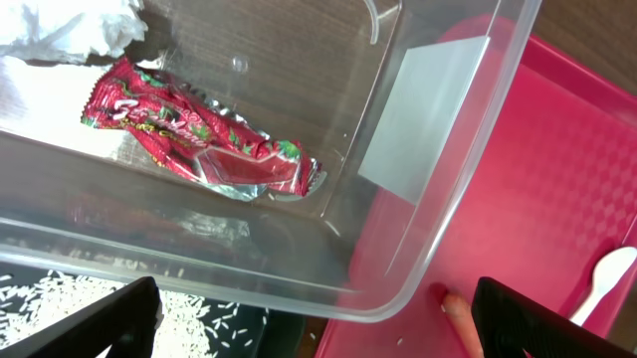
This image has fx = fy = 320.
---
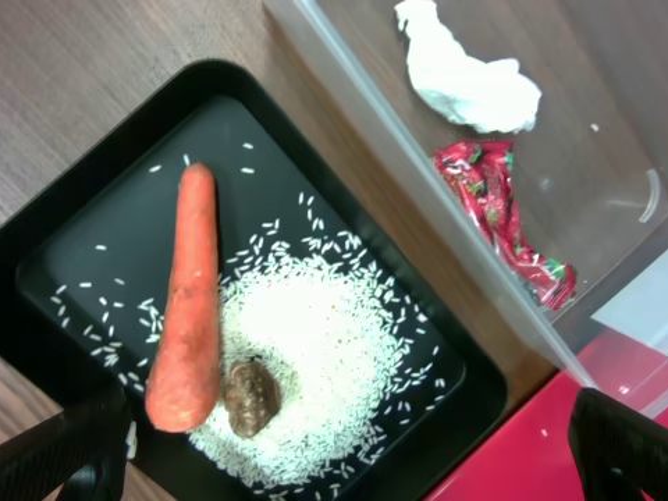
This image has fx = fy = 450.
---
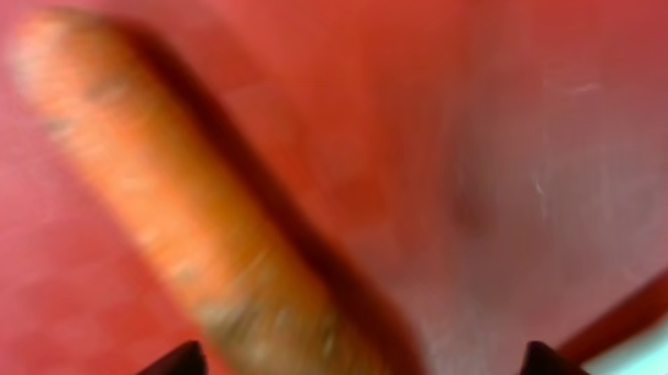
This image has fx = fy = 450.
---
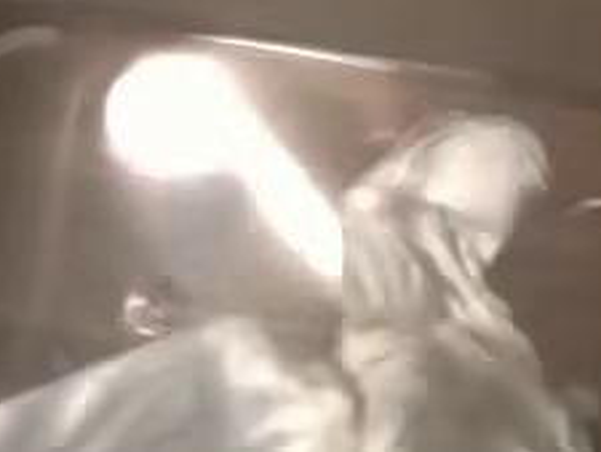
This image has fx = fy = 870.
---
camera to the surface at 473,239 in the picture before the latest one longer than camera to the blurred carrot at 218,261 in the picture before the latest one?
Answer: Yep
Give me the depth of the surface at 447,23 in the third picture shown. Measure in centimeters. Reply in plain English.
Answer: Approximately 9 cm.
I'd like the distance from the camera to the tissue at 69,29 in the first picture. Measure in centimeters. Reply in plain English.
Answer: Approximately 14 cm.
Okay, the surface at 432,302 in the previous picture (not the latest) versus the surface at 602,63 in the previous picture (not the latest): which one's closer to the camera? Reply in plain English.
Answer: Should be the surface at 602,63 in the previous picture (not the latest).
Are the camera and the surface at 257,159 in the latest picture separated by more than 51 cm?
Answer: Nope
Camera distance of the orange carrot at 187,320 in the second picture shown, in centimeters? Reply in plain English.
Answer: It's 25 cm away.
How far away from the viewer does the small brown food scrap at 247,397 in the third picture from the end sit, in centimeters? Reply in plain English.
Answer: About 26 cm from the camera.
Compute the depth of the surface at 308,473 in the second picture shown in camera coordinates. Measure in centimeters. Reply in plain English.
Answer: 30 cm or so.
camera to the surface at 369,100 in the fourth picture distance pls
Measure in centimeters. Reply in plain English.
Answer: Roughly 24 cm.
